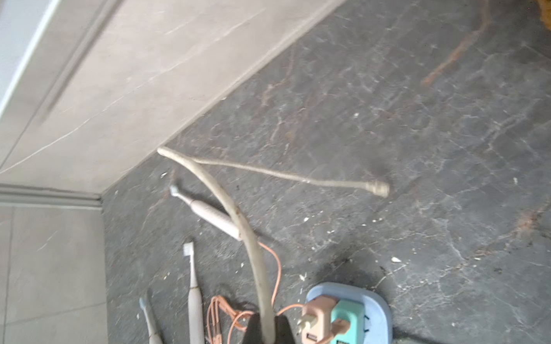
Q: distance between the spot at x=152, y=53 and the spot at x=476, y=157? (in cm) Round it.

The spot at x=152, y=53 and the spot at x=476, y=157 sit about 44cm from each other.

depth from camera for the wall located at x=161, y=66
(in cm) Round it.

The range from the camera to the wall located at x=161, y=66 is 42cm.

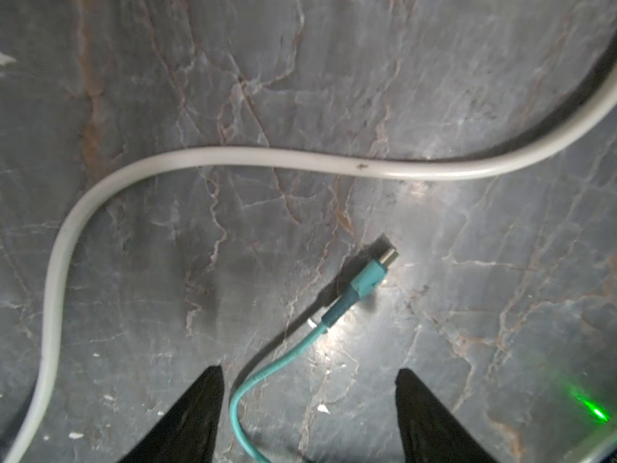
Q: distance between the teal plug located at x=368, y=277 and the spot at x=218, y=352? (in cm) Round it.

The teal plug located at x=368, y=277 and the spot at x=218, y=352 sit about 7cm from each other.

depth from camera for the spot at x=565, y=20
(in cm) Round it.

The range from the camera to the spot at x=565, y=20 is 8cm.

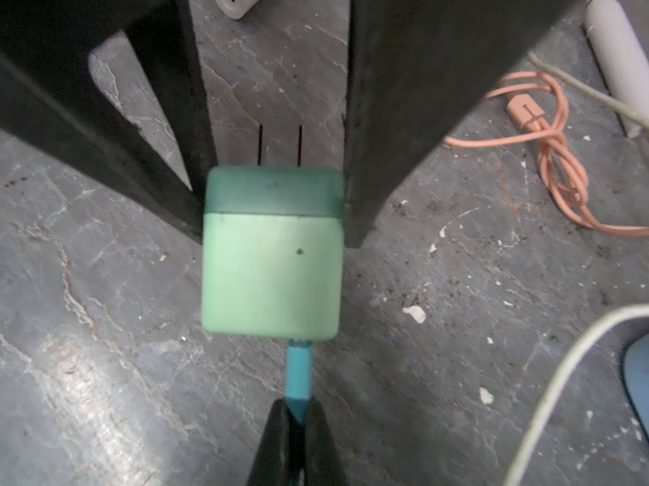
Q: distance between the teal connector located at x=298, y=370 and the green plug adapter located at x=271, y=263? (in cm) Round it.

The teal connector located at x=298, y=370 and the green plug adapter located at x=271, y=263 sit about 3cm from each other.

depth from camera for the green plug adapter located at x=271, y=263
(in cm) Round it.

The range from the camera to the green plug adapter located at x=271, y=263 is 8cm.

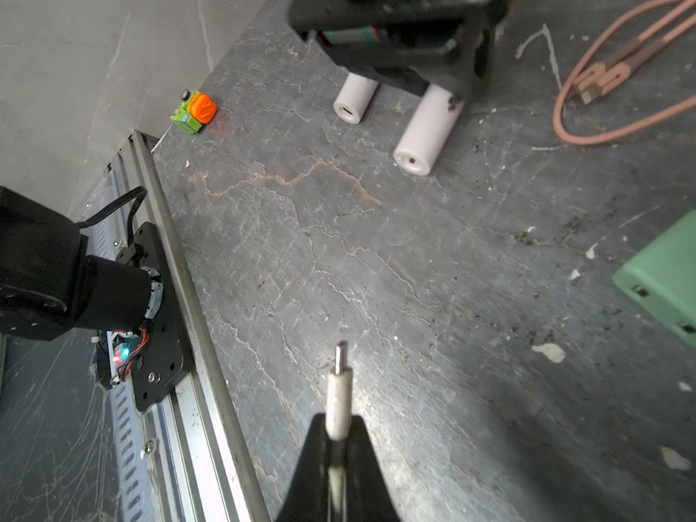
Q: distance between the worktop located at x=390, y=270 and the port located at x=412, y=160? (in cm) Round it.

The worktop located at x=390, y=270 and the port located at x=412, y=160 sit about 7cm from each other.

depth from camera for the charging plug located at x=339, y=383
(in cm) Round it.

The range from the camera to the charging plug located at x=339, y=383 is 8cm.

